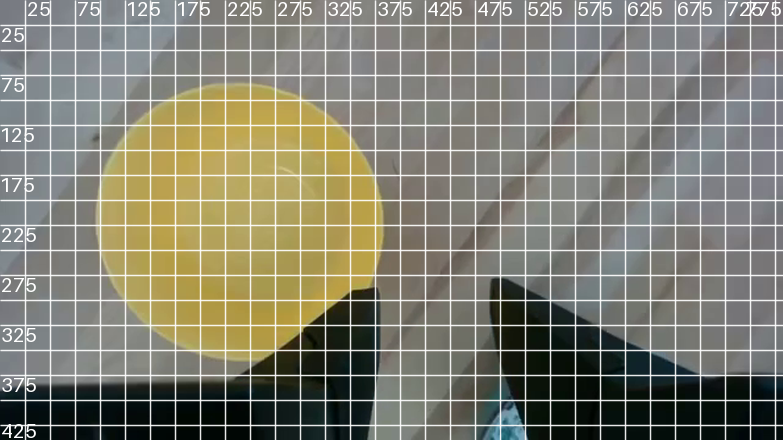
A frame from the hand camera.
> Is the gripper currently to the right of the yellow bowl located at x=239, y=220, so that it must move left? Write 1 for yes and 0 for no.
1
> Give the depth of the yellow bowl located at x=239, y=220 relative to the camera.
8.2 in
